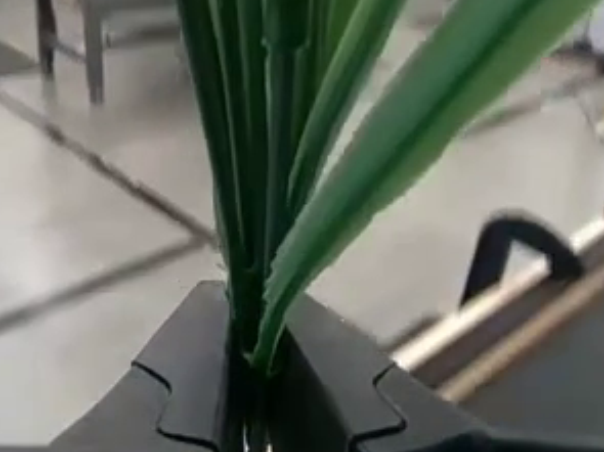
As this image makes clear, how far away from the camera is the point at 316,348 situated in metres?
0.08

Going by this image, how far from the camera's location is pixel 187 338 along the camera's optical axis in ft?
0.27

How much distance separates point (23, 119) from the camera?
10.413 ft

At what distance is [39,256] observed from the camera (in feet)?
7.15

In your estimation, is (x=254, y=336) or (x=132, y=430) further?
(x=254, y=336)

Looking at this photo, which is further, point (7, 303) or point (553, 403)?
point (7, 303)

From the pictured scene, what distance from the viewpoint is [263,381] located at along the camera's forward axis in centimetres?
9.2

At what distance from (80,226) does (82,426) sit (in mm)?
2448

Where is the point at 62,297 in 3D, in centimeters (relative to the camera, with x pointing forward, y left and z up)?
(199.0, 74.8, -22.6)

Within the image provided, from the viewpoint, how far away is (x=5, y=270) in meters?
2.09

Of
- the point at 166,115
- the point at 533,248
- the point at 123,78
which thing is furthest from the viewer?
the point at 123,78

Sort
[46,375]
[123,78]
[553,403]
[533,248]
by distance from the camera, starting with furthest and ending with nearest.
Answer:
[123,78]
[46,375]
[533,248]
[553,403]

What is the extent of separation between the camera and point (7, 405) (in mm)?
1601

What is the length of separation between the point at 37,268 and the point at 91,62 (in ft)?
5.41

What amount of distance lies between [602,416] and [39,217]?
223.2 centimetres

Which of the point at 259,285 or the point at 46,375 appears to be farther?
the point at 46,375

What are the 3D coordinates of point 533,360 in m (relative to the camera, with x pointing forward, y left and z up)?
(0.562, -0.177, -0.105)

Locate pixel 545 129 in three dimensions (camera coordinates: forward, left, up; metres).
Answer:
(3.490, -1.170, 0.477)

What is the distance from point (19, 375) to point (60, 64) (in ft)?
8.91

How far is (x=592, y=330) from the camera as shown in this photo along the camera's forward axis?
0.60m

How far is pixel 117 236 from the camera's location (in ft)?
7.62

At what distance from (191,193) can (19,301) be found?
88.7 cm

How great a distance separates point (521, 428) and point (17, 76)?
12.558ft
